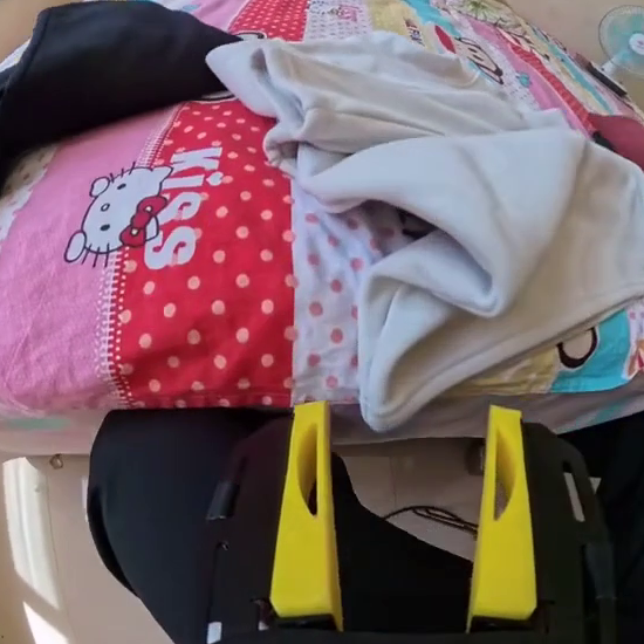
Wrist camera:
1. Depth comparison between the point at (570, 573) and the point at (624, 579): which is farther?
The point at (624, 579)
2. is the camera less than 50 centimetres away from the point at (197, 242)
Yes
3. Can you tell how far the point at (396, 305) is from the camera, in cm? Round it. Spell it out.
Nineteen centimetres
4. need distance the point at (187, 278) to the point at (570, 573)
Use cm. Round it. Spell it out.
Twenty-one centimetres
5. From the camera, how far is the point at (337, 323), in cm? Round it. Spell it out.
Twenty centimetres
